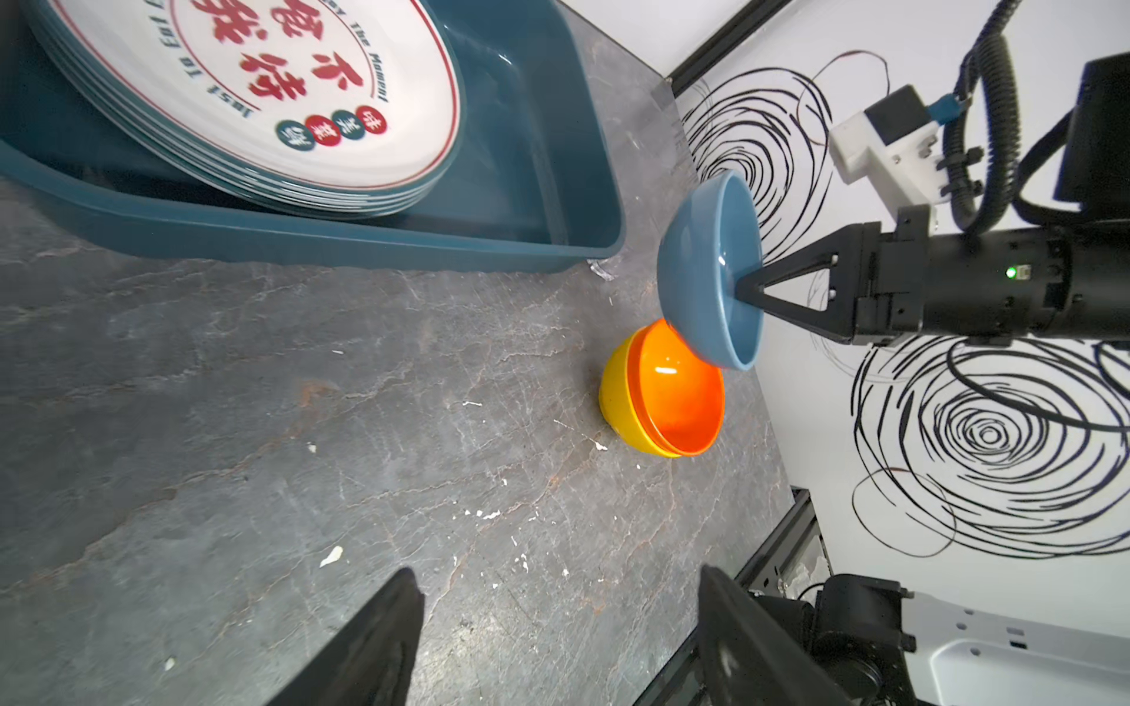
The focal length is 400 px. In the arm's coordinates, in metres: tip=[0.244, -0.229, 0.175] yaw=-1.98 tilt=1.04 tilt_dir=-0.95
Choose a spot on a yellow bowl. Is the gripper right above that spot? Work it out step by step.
Yellow bowl: pixel (617, 392)
Where the gripper would land: (347, 550)
Gap right in the picture ≈ 0.178 m
Gap up in the picture ≈ 0.108 m
Picture right, in the arm's axes = (cos(yaw), sin(yaw)) = (cos(-1.98), sin(-1.98)) = (-0.398, -0.917)
Picture up, in the arm's axes = (-sin(yaw), cos(yaw)) = (0.917, -0.398)
Move = gap right × picture right + gap up × picture up = 0.178 × (-0.398, -0.917) + 0.108 × (0.917, -0.398) = (0.028, -0.206) m
Target = tip + move = (0.244, -0.229) + (0.028, -0.206) = (0.272, -0.435) m
Length of the move = √(0.028² + (-0.206)²) = 0.208 m
Lined up (within 0.02 m)? 0.208 ≥ 0.02, so no
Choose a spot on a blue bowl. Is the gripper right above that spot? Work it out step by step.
Blue bowl: pixel (704, 287)
Where the gripper would land: (347, 550)
Gap right in the picture ≈ 0.123 m
Gap up in the picture ≈ 0.129 m
Picture right, in the arm's axes = (cos(yaw), sin(yaw)) = (cos(-1.98), sin(-1.98)) = (-0.398, -0.917)
Picture up, in the arm's axes = (-sin(yaw), cos(yaw)) = (0.917, -0.398)
Move = gap right × picture right + gap up × picture up = 0.123 × (-0.398, -0.917) + 0.129 × (0.917, -0.398) = (0.069, -0.164) m
Target = tip + move = (0.244, -0.229) + (0.069, -0.164) = (0.313, -0.393) m
Length of the move = √(0.069² + (-0.164)²) = 0.178 m
Lined up (within 0.02 m)? 0.178 ≥ 0.02, so no
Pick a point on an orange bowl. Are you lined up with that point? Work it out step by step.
Orange bowl: pixel (678, 392)
Where the gripper would land: (347, 550)
Gap right in the picture ≈ 0.258 m
Gap up in the picture ≈ 0.121 m
Picture right, in the arm's axes = (cos(yaw), sin(yaw)) = (cos(-1.98), sin(-1.98)) = (-0.398, -0.917)
Picture up, in the arm's axes = (-sin(yaw), cos(yaw)) = (0.917, -0.398)
Move = gap right × picture right + gap up × picture up = 0.258 × (-0.398, -0.917) + 0.121 × (0.917, -0.398) = (0.008, -0.285) m
Target = tip + move = (0.244, -0.229) + (0.008, -0.285) = (0.252, -0.514) m
Length of the move = √(0.008² + (-0.285)²) = 0.285 m
Lined up (within 0.02 m)? 0.285 ≥ 0.02, so no
